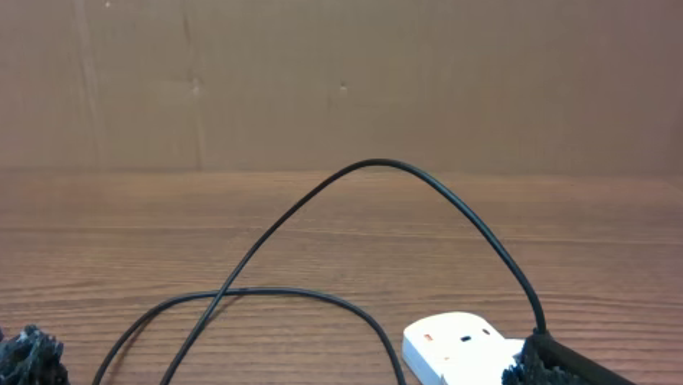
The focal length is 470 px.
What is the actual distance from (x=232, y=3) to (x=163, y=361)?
1.350 feet

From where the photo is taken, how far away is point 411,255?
0.456m

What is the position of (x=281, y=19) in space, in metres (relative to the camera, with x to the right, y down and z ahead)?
(-0.072, -0.208, 0.554)

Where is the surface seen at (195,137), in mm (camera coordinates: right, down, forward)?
(-198, -74, 616)

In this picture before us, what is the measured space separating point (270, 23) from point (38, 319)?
0.400 meters

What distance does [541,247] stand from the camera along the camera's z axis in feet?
1.561

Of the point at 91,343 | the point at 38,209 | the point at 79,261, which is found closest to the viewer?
the point at 91,343

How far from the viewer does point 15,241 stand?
462mm

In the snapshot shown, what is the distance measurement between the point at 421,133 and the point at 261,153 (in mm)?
212

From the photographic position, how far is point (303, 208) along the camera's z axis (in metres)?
0.539

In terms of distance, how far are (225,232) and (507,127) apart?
377 mm

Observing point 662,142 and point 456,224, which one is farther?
point 662,142

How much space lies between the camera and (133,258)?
0.438m

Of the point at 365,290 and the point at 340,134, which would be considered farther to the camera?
the point at 340,134

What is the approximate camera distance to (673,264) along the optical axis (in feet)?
1.488

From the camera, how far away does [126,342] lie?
341 millimetres

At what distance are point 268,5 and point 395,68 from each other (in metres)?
0.171

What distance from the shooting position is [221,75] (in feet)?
1.908

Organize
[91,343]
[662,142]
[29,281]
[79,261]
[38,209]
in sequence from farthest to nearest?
[662,142]
[38,209]
[79,261]
[29,281]
[91,343]

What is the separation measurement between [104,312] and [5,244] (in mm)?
185

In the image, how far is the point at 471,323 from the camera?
34.2cm

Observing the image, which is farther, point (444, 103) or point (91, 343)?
point (444, 103)

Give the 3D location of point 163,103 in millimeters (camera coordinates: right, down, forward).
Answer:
(-235, -118, 596)
